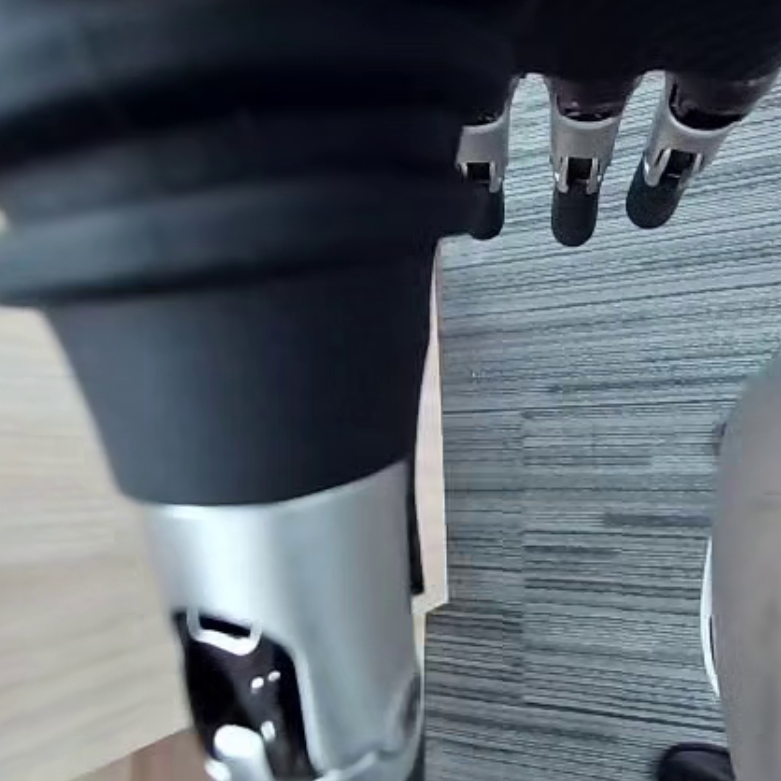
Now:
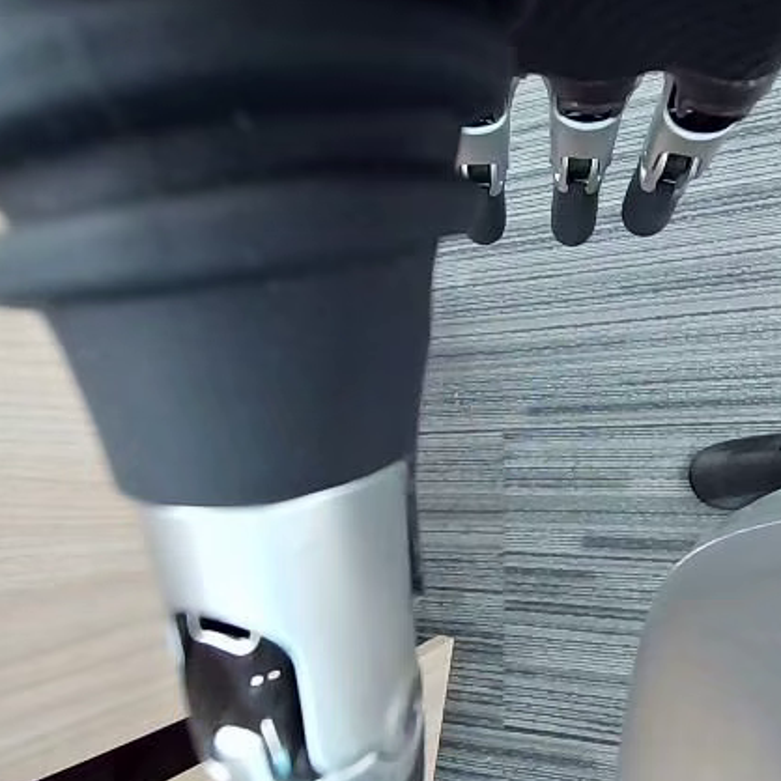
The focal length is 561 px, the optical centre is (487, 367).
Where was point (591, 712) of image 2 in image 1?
[612, 688]
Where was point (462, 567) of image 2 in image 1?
[481, 545]
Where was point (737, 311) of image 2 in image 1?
[759, 285]
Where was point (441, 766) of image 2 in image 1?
[462, 742]
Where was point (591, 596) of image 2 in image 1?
[612, 573]
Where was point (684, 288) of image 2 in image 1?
[705, 263]
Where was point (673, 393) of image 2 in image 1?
[695, 369]
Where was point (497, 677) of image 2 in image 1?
[517, 654]
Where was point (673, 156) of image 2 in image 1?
on the gripper
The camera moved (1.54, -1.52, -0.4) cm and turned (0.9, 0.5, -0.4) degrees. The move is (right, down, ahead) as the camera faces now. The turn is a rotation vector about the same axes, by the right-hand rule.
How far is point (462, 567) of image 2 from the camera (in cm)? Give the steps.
Match in image 1: (481, 545)
Lens distortion: small
Corrected for the turn = (481, 545) rotated by (-0.9, -0.5, 0.4) degrees = (475, 555)
Parallax in x = 475 - 462 = 13 px
Pixels from centre = 475 - 487 = -12 px
Depth = (focal length · move right - pixels from centre · move ahead) / parallax = (561 · 1.54 - (-12) · (-0.4)) / 13 = (863.94 - 4.8) / 13 = 859.14 / 13 = 66.1 cm
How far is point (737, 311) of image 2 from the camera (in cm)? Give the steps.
Match in image 1: (759, 285)
Lens distortion: small
Corrected for the turn = (759, 285) rotated by (-0.9, -0.5, 0.4) degrees = (753, 296)
Parallax in x = 753 - 737 = 16 px
Pixels from centre = 753 - 487 = 266 px
Depth = (focal length · move right - pixels from centre · move ahead) / parallax = (561 · 1.54 - 266 · (-0.4)) / 16 = (863.94 - (-106.4)) / 16 = 970.34 / 16 = 60.6 cm
